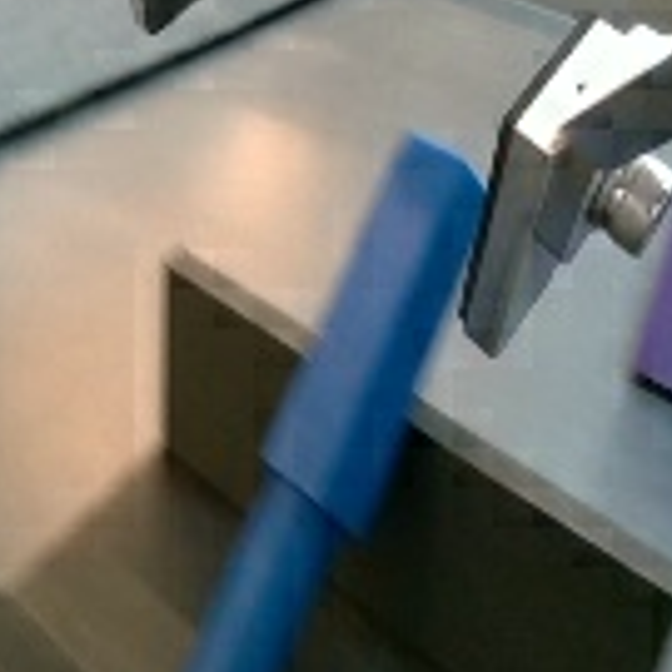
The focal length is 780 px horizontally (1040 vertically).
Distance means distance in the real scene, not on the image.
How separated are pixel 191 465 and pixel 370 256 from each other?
78mm

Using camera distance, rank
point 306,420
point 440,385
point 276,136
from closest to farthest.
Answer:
point 306,420 < point 440,385 < point 276,136

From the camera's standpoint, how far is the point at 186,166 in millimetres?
320

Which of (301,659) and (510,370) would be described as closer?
(301,659)

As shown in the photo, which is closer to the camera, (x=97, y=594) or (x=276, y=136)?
(x=97, y=594)

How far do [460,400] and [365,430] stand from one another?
111 millimetres

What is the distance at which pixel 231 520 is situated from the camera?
0.624 feet

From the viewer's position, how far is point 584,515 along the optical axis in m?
0.15

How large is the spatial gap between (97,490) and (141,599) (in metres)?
0.04

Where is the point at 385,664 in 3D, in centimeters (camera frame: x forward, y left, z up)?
(17.1, -1.0, -5.3)

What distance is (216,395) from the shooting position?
0.18m

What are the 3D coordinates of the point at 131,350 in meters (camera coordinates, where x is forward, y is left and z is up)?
(0.238, 0.063, -0.003)

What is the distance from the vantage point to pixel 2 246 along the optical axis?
264 mm

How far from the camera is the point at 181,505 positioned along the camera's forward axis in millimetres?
191

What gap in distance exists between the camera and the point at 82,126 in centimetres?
33.0

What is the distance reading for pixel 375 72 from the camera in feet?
1.38

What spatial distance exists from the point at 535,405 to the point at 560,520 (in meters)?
0.11

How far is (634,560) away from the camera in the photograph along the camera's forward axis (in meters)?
0.14

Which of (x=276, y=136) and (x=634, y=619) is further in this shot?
(x=276, y=136)

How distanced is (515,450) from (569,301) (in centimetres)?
7.6

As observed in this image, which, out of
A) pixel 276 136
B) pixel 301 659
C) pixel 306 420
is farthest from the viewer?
pixel 276 136

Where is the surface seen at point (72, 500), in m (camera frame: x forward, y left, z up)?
(0.196, 0.068, -0.031)

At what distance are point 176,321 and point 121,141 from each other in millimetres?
163
